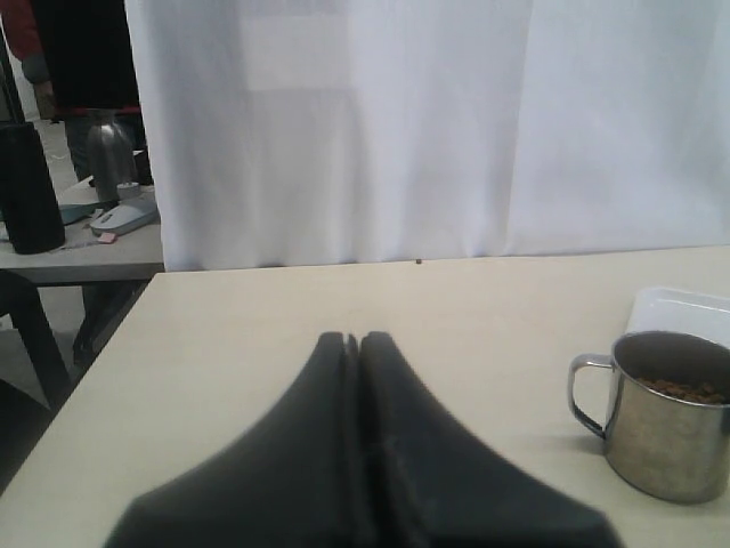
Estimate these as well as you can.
Operator: At what distance from the camera does the tray located at (684, 309) appear? Answer in centimeters.
Robot: 56.0 cm
Operator: Which is more close to camera, point (37, 329) or point (218, 464)?
Robot: point (218, 464)
Operator: Estimate the true distance between point (638, 443) and the tray located at (684, 309). Answer in centimeters.
Robot: 26.6 cm
